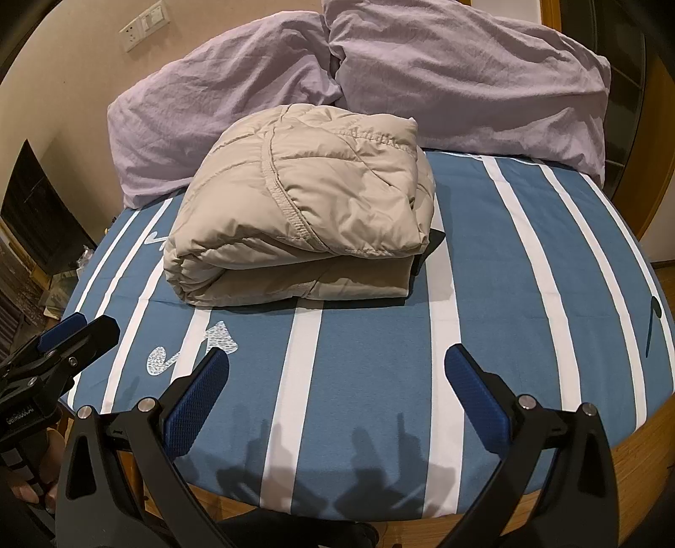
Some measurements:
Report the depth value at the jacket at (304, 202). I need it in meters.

The jacket at (304, 202) sits about 0.199 m away.

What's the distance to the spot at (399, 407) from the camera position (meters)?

Depth: 0.187 m.

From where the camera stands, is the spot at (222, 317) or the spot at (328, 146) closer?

Looks like the spot at (328, 146).

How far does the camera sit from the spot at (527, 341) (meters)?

The depth is 0.193 m.

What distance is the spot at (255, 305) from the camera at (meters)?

It's 0.270 m away.

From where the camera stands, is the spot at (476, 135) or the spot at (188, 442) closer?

It's the spot at (188, 442).

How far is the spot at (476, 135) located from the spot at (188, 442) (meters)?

Roughly 0.516 m.

